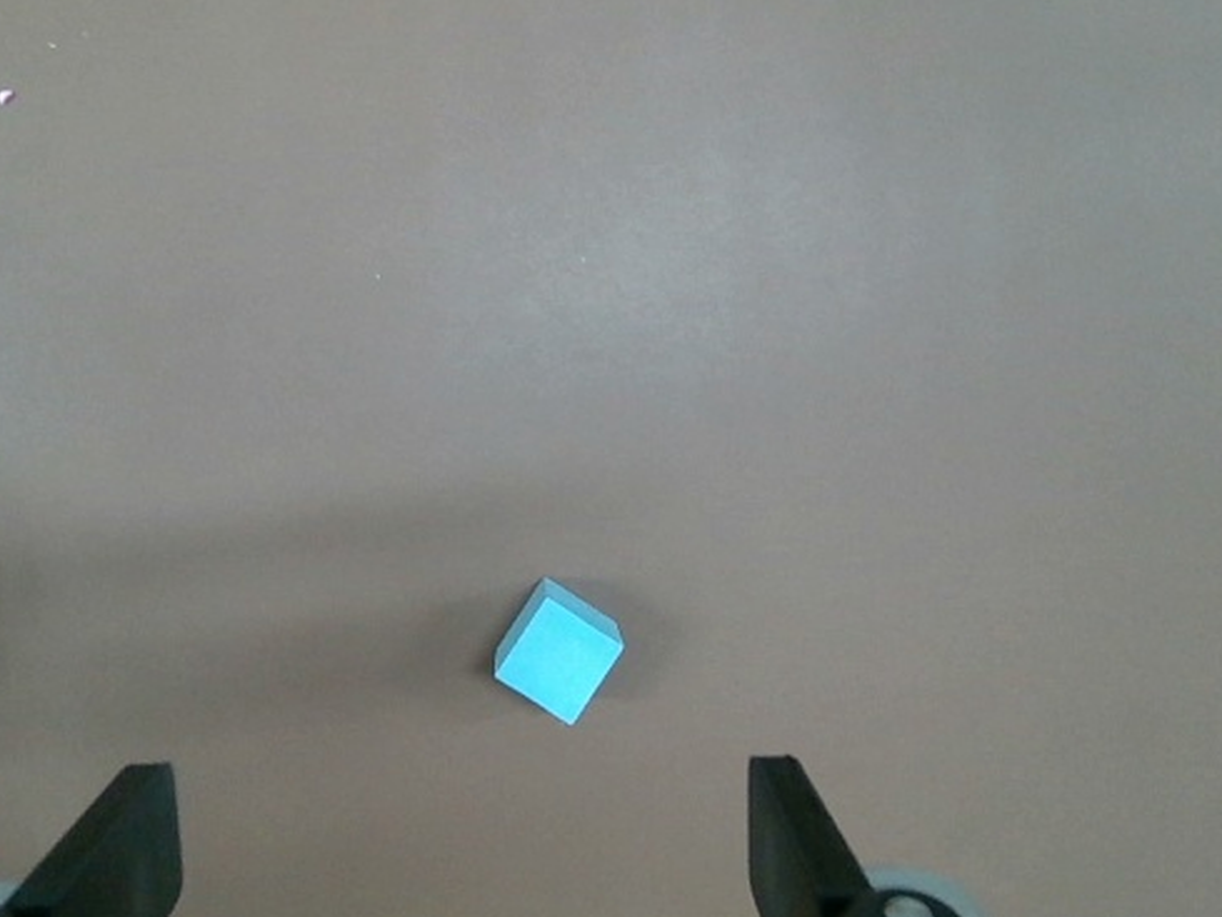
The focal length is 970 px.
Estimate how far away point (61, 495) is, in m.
0.65
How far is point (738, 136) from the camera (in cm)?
64.3
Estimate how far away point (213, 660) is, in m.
0.66
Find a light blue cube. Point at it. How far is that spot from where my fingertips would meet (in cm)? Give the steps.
Where the fingertips would meet: pixel (467, 770), depth ≈ 16.4 cm
Light blue cube: pixel (561, 645), depth ≈ 60.4 cm
Ahead = object depth - fingertip depth = 60.4 - 16.4 = 44.0 cm
Right of the fingertips ≈ 3.0 cm
Down from the fingertips ≈ 8.2 cm
Distance = √(ahead² + right² + down²) = √(44.0² + 3.0² + 8.2²) = 44.9 cm
